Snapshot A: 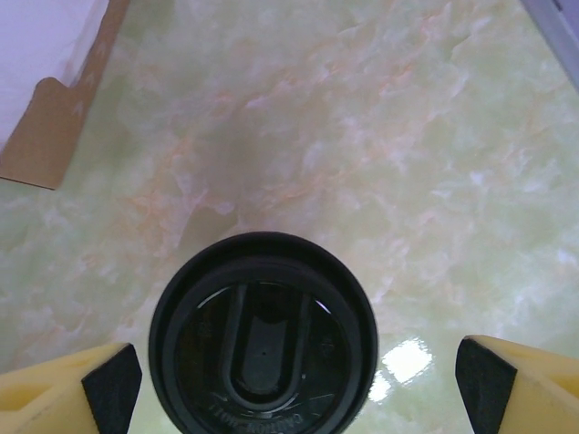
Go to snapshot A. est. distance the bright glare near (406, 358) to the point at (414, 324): 2.5 cm.
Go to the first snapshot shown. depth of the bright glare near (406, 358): 24.8 cm.
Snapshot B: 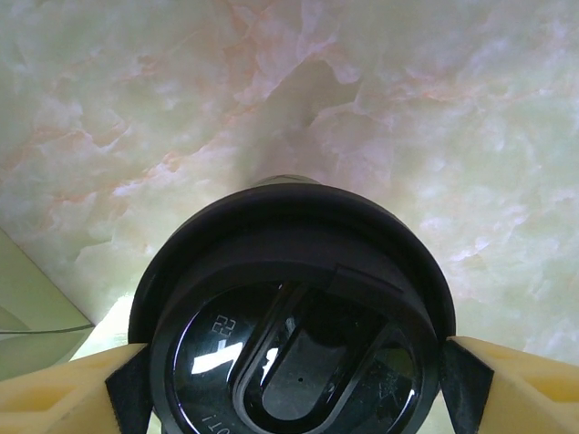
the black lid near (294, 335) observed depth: 8.6 cm.
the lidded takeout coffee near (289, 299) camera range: 8.3 cm.
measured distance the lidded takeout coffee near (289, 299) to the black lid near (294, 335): 1.0 cm.
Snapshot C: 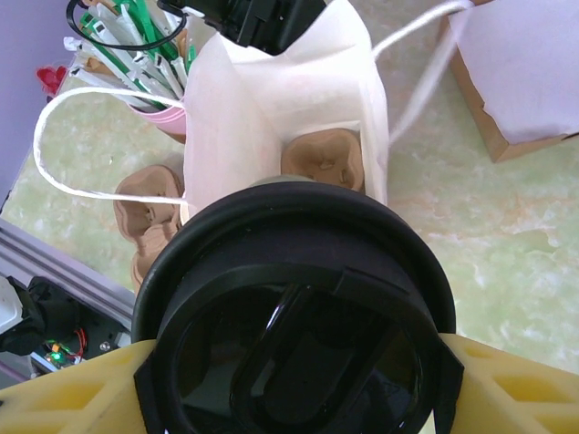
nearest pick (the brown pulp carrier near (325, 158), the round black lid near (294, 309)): The round black lid.
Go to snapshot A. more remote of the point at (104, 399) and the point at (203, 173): The point at (203, 173).
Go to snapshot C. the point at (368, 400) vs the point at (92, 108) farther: The point at (92, 108).
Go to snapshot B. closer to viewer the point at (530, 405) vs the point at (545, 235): The point at (530, 405).
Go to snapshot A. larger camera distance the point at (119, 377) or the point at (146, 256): The point at (146, 256).
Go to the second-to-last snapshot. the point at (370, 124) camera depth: 18.7 cm.
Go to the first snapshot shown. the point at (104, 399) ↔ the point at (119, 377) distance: 0.7 cm.
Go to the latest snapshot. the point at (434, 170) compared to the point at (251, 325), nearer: The point at (251, 325).
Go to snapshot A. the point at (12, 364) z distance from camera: 23.9 cm.
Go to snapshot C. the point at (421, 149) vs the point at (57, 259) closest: The point at (421, 149).
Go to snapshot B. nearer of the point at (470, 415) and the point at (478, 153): The point at (470, 415).
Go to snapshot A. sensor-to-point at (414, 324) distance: 24.9 cm.
